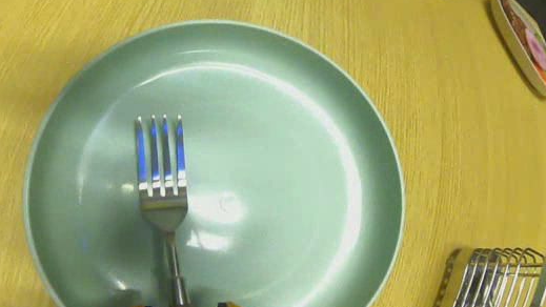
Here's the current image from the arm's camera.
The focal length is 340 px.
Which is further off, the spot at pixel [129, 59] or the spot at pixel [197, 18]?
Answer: the spot at pixel [197, 18]
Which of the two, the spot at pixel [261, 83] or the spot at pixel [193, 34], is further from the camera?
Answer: the spot at pixel [261, 83]
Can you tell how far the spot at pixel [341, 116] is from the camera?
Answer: 20.1 cm
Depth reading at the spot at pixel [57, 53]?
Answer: 15.6 cm
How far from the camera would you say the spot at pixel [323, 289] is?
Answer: 17.8 cm
